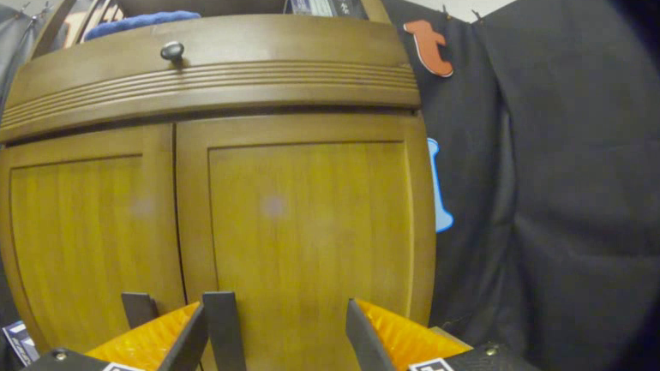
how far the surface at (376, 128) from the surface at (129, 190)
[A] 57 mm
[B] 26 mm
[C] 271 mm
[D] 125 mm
C

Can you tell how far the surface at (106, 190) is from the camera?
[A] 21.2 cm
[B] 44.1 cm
A

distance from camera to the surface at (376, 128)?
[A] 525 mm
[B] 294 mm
B

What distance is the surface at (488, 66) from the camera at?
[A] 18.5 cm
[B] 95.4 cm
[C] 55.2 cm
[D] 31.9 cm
B

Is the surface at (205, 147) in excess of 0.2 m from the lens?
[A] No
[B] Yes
B

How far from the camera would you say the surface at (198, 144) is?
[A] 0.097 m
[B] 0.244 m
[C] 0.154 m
B

